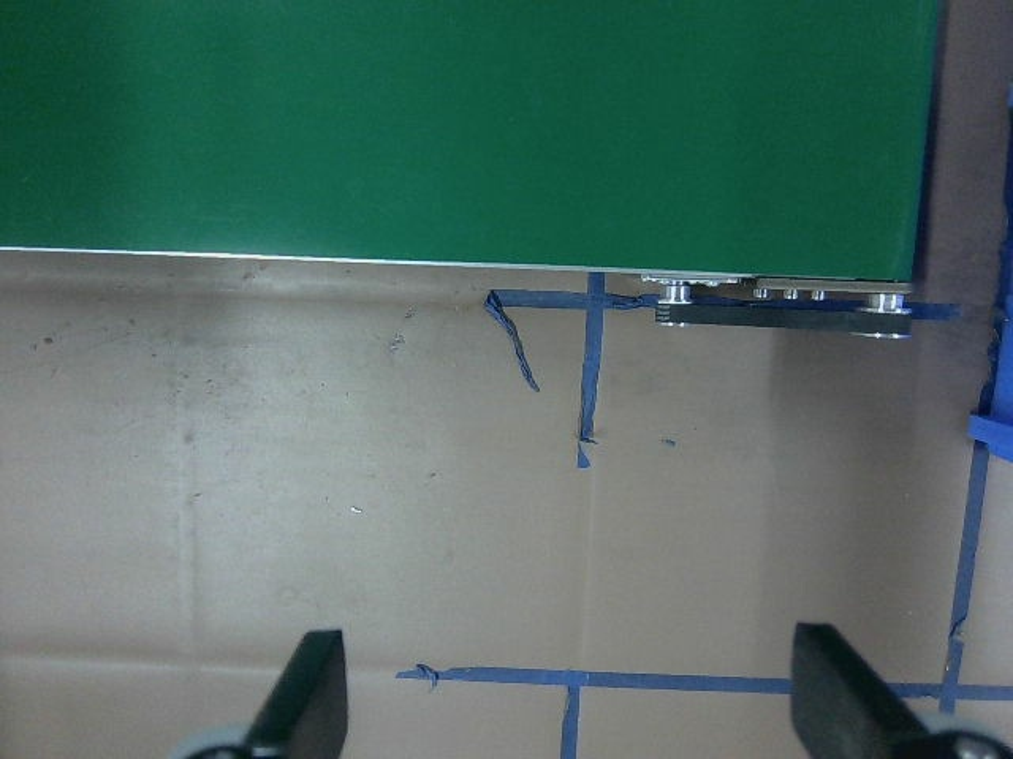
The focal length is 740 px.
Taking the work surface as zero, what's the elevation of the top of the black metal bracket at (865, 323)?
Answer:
Roughly 7.2 centimeters
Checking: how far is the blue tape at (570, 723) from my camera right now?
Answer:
Roughly 47.5 centimeters
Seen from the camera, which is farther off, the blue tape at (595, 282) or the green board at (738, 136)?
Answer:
The blue tape
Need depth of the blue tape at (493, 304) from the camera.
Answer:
Roughly 44.0 centimeters
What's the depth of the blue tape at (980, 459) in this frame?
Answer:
Roughly 44.7 centimeters
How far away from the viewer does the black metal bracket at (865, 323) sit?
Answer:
Roughly 36.7 centimeters
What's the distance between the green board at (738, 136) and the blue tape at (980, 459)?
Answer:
Roughly 25.8 centimeters
